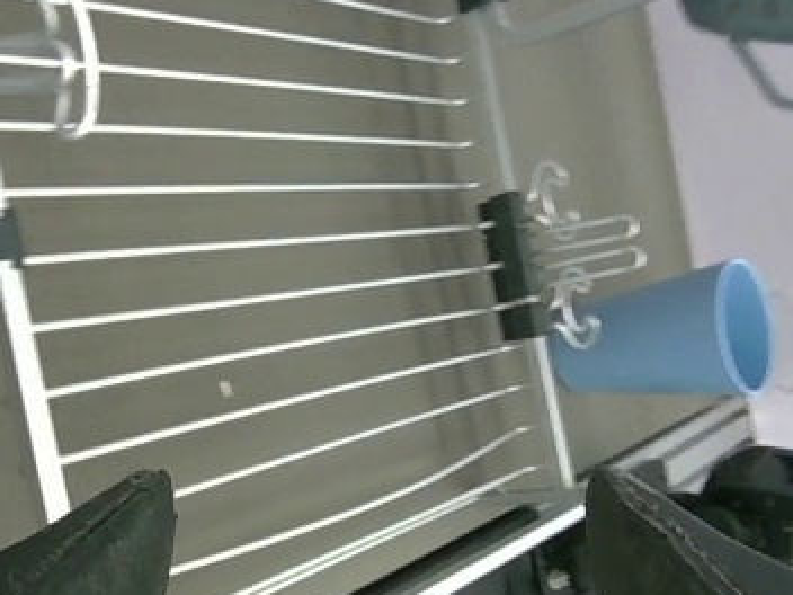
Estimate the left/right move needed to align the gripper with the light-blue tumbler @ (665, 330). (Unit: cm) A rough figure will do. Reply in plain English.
The lateral move that lines the hand up with the light-blue tumbler @ (665, 330) is 18 cm to the right.

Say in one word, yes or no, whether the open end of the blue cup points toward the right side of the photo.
Yes

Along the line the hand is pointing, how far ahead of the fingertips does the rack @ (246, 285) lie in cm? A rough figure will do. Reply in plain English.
Moving straight along its axis, the tool tip reaches the level of the rack @ (246, 285) after 23 cm.

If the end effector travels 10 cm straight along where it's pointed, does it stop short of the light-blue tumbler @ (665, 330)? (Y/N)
Y

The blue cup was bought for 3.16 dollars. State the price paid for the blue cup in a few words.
3.16 dollars

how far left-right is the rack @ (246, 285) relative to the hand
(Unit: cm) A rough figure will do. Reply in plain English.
Relative to the jaws, the side-to-side position of the rack @ (246, 285) is 6 cm to the left.

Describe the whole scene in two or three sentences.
A white wire rack with parallel bars and dark clips fills much of the view, set against a grey-brown surface. A light blue cup lies on its side to the right, next to some clear hooks and looped prongs on the rack. Two dark gripper fingers show at the bottom corners, and part of a pale surface is visible at the right.

